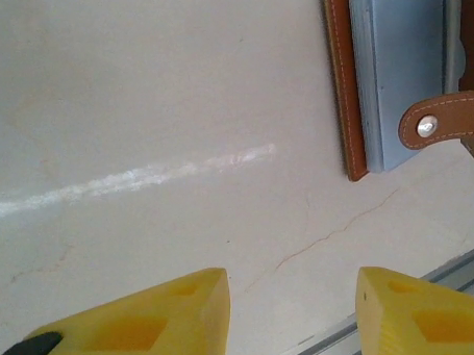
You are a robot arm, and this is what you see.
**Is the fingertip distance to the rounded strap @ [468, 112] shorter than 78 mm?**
No

